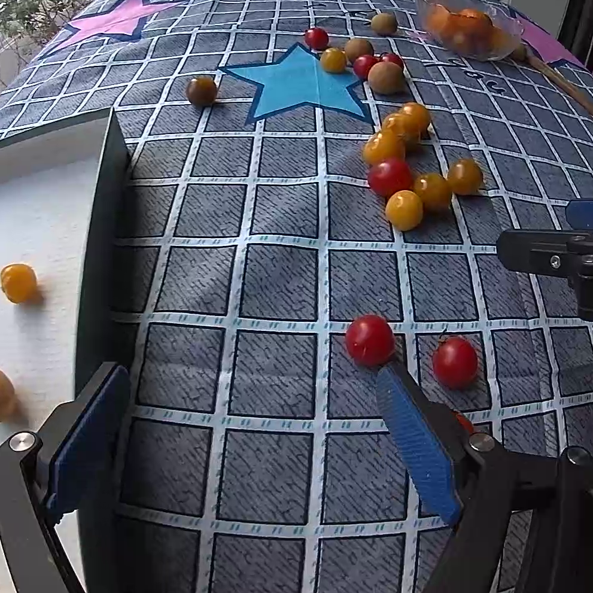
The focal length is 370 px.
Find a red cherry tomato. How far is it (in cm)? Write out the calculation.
Pixel: (370, 342)
Edges: (347, 352), (391, 330)
Size in the image = sqrt((391 - 347)^2 + (352 - 330)^2) = 49 px
Real size: about 1.9 cm
Distance from the camera = focal length * real size / size in the image = 370 * 1.9 / 49 = 14.3 cm
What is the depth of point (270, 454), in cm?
12.9
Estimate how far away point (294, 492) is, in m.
0.120
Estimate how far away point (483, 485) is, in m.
0.056
